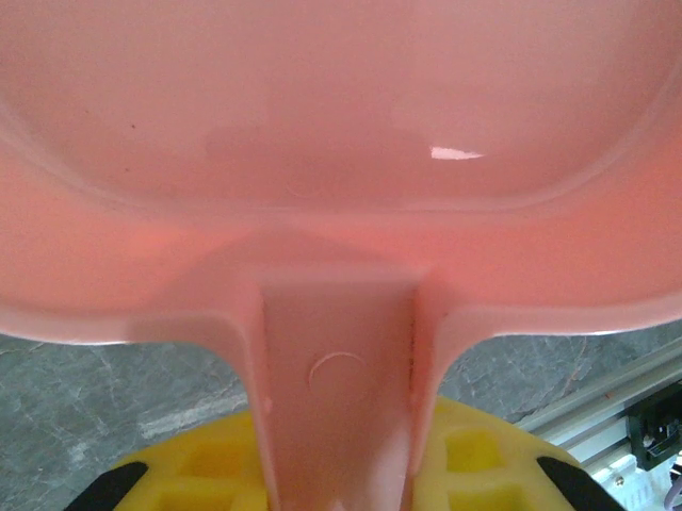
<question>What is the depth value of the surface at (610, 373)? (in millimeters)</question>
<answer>402 mm</answer>
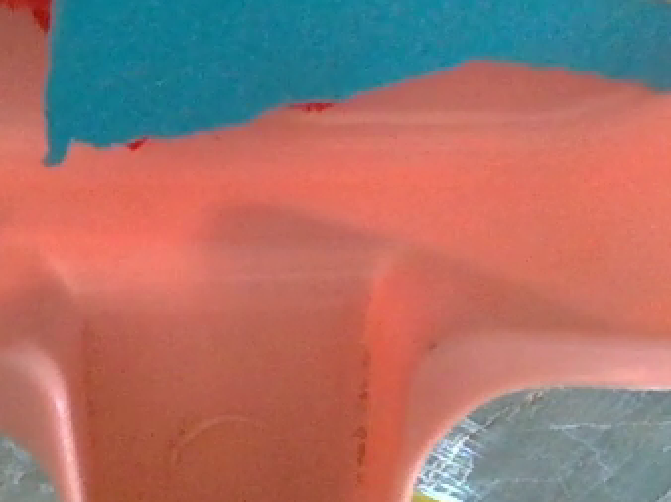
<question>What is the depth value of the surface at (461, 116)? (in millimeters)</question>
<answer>78 mm</answer>
